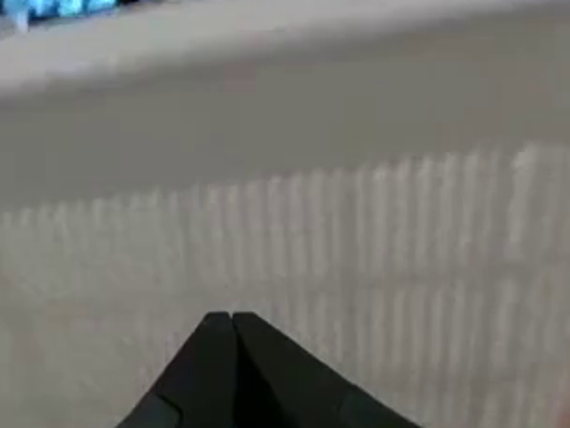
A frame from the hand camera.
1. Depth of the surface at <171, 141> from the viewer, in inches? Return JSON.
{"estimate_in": 4.3}
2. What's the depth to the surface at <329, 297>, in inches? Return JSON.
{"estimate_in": 4.9}
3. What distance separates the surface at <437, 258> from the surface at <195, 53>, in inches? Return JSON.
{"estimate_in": 2.3}
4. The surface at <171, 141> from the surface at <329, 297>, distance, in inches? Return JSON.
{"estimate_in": 1.7}
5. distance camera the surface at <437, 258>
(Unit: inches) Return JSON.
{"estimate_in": 4.8}
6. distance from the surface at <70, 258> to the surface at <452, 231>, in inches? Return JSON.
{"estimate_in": 2.9}
